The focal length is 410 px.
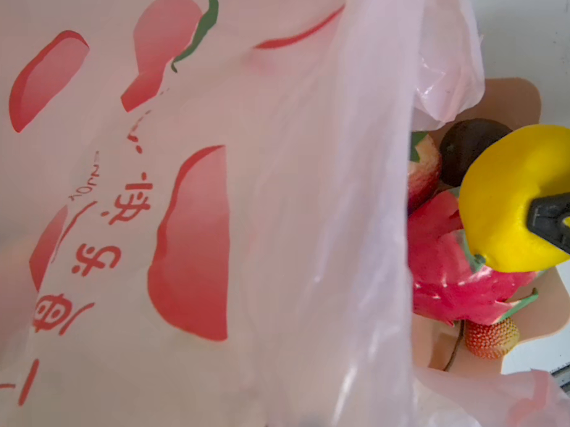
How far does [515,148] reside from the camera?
0.23 metres

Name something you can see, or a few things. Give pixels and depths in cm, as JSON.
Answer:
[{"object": "lemon", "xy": [519, 186], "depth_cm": 22.3}]

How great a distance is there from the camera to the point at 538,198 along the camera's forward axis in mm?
216

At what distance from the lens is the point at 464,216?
0.839 feet

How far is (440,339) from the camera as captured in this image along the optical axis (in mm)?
342
